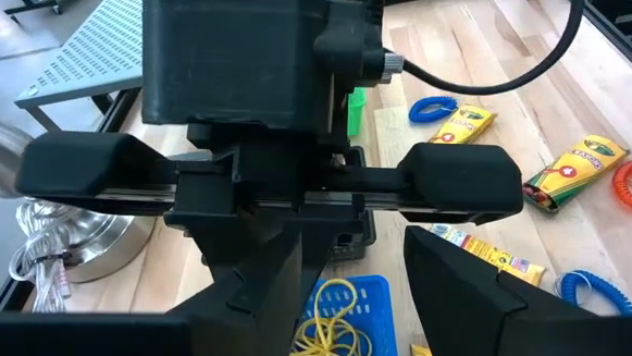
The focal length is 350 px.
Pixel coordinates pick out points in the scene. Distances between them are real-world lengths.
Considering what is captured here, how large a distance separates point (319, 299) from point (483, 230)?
0.553ft

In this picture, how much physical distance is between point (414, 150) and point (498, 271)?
6.9cm

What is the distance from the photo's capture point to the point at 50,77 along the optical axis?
16.72 inches

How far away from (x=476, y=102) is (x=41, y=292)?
0.513 meters

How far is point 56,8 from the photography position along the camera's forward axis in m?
3.856

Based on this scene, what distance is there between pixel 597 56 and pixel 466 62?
15.9 centimetres

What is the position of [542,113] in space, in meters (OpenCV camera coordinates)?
(0.262, -0.074, 0.400)

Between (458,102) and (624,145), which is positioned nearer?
(624,145)

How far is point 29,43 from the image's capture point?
135.92 inches

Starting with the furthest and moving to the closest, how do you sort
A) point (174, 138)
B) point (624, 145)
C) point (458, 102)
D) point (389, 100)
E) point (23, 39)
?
1. point (23, 39)
2. point (174, 138)
3. point (389, 100)
4. point (458, 102)
5. point (624, 145)

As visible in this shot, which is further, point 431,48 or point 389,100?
point 431,48

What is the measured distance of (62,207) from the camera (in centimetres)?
36.2

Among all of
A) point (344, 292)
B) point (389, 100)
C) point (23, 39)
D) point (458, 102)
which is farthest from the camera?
point (23, 39)

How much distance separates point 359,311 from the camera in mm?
290

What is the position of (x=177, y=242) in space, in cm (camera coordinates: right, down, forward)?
(-15.5, 7.2, 39.7)

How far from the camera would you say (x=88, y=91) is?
0.393 m

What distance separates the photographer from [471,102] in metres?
0.436

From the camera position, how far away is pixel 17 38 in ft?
11.831

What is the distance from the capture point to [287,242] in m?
0.092

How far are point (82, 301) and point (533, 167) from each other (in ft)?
1.625

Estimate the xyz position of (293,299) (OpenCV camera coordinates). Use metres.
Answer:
(-0.006, 0.030, 0.088)

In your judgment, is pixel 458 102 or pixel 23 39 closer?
pixel 458 102

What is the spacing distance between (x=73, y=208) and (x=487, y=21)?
61.5 cm
